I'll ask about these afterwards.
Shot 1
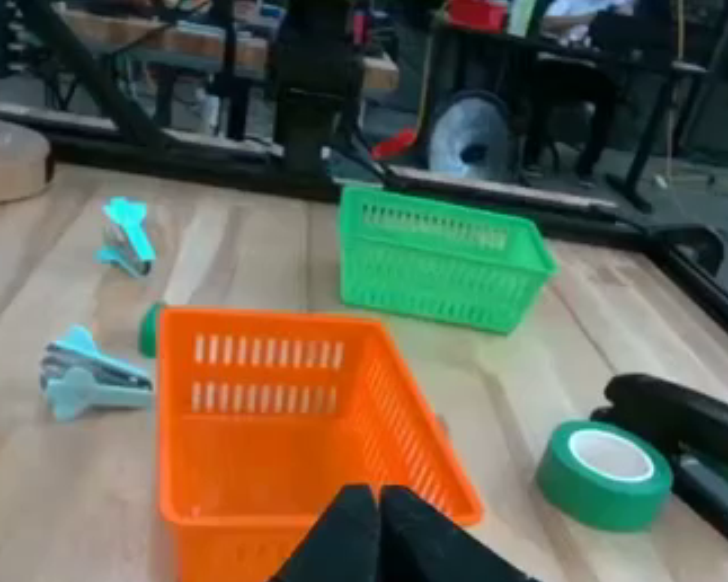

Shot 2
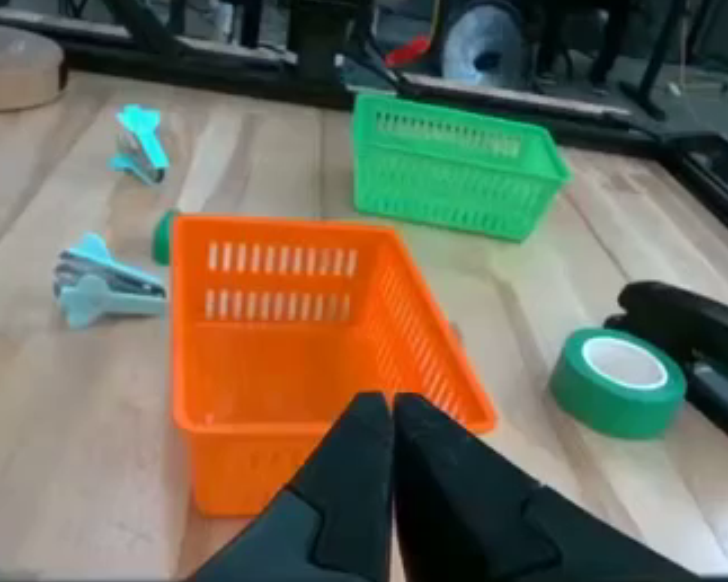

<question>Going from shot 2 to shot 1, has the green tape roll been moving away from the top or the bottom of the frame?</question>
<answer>The top.</answer>
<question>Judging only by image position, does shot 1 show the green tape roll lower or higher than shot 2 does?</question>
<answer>Lower.</answer>
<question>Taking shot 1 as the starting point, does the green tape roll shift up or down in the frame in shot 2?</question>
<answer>Up.</answer>
